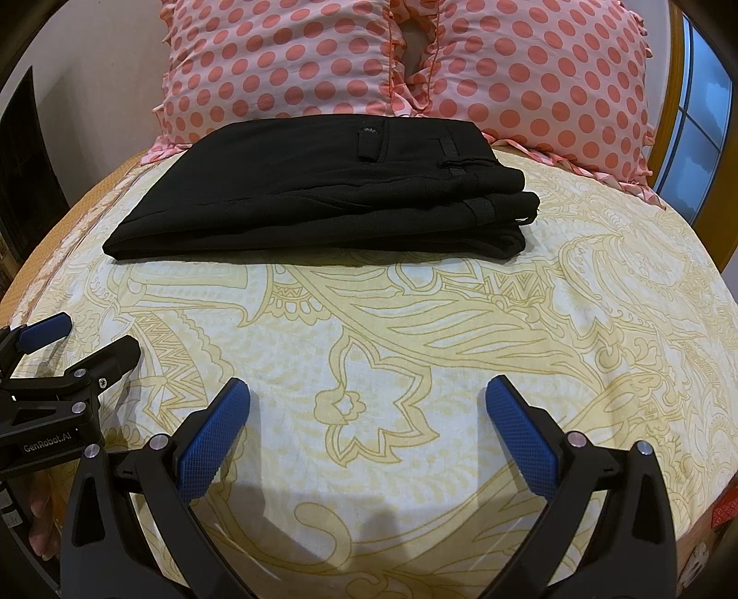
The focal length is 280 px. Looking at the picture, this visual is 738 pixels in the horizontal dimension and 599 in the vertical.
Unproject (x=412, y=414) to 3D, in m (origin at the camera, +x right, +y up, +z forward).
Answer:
(0.018, -0.046, 0.107)

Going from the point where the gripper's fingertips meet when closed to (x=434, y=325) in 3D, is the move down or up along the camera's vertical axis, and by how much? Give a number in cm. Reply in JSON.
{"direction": "up", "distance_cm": 2.4}

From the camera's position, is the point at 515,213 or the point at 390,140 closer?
the point at 515,213

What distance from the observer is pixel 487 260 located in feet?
0.543

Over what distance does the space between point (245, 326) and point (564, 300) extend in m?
0.182

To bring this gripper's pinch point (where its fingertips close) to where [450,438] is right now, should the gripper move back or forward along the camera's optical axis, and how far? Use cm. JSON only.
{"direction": "back", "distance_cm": 2.9}

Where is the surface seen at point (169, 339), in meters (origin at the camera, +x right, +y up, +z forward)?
(-0.110, -0.021, 0.128)

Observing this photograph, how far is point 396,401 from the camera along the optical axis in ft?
0.365

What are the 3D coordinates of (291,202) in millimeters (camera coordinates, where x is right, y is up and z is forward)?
(-43, 56, 150)

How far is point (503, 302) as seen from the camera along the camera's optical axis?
144 mm

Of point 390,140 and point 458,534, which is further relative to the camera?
point 390,140

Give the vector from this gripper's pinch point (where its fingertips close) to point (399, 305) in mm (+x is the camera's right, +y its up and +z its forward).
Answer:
(15, 34, 14)

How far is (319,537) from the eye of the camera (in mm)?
75

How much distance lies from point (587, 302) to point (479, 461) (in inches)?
4.82

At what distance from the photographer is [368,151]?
205mm

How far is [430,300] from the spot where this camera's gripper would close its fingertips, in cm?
5.1

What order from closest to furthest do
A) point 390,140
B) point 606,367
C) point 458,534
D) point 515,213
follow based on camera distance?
point 458,534 → point 606,367 → point 515,213 → point 390,140

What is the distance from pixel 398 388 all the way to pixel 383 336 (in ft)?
0.089

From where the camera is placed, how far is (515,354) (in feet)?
0.404

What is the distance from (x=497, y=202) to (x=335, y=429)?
0.485 ft

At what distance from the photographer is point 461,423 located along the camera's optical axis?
0.104 m

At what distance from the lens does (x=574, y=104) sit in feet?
0.771

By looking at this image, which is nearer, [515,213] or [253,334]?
[253,334]

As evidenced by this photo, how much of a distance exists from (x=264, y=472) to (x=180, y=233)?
0.517ft

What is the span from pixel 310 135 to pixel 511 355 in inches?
9.87

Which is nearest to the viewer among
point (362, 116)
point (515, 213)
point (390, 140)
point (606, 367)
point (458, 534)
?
point (458, 534)

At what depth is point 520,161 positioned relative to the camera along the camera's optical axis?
0.287 meters
